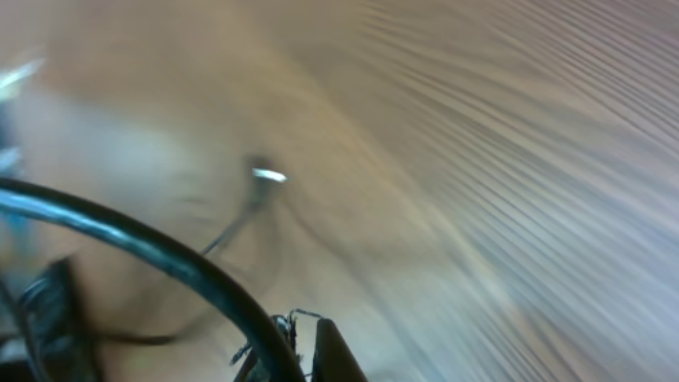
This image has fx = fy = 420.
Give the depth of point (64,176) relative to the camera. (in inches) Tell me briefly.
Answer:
Point (64,176) sits 21.6 inches from the camera.
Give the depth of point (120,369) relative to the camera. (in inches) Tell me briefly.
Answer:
Point (120,369) sits 16.6 inches from the camera.
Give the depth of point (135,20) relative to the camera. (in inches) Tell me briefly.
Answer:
Point (135,20) sits 21.5 inches from the camera.
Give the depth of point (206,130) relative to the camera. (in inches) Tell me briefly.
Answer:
Point (206,130) sits 17.2 inches from the camera.
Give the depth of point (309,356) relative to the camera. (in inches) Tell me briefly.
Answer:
Point (309,356) sits 13.0 inches from the camera.
